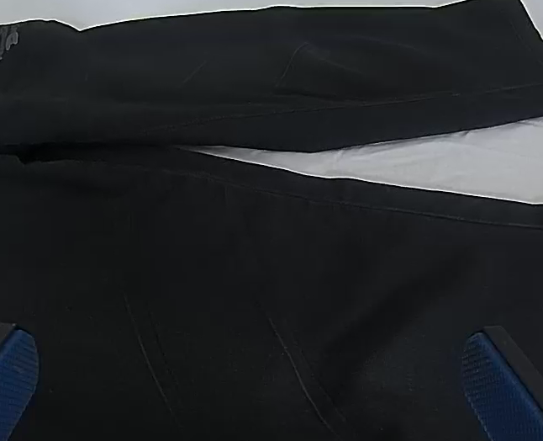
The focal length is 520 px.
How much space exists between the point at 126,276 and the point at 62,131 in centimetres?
16.1

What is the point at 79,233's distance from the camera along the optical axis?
370mm

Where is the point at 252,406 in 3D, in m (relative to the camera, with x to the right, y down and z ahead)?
(-0.011, 0.109, 0.292)

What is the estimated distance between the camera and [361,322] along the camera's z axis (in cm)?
33.0

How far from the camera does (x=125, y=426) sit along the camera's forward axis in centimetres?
28.0

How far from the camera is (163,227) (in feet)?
1.24

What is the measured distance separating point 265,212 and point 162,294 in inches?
3.94

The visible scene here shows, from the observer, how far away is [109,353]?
31.2 centimetres

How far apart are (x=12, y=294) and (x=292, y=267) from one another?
20.0cm

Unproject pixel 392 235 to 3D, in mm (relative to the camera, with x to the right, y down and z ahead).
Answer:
(89, 11, 377)

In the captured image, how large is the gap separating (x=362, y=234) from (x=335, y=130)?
11.4cm

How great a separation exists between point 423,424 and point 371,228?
0.15 meters

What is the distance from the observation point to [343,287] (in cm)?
34.7

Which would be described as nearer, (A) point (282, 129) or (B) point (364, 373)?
(B) point (364, 373)

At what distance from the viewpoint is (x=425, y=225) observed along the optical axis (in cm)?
38.2

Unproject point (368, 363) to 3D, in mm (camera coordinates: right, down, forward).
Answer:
(60, 89, 311)

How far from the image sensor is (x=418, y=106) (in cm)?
47.0

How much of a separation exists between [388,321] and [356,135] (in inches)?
7.14

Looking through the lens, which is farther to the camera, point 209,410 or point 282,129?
point 282,129

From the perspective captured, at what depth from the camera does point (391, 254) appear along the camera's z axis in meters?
0.36
